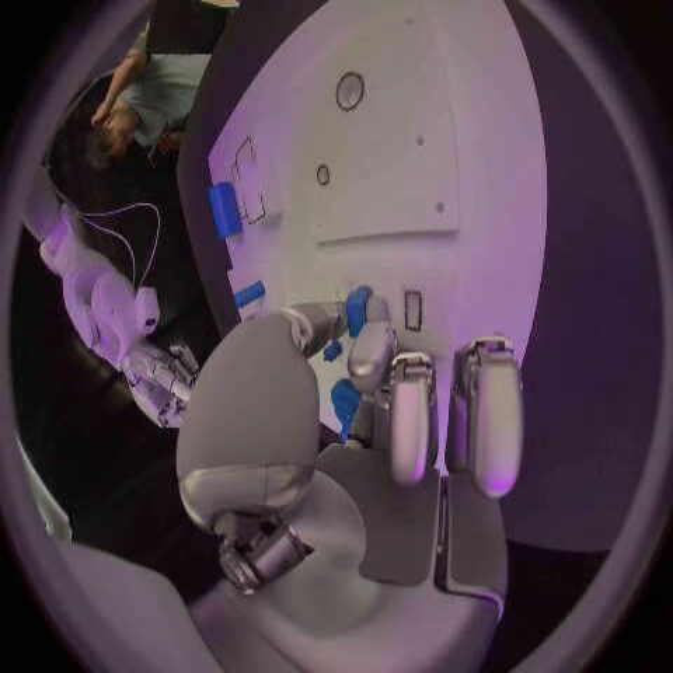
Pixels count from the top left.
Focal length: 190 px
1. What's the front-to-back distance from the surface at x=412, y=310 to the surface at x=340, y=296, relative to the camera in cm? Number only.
3.9
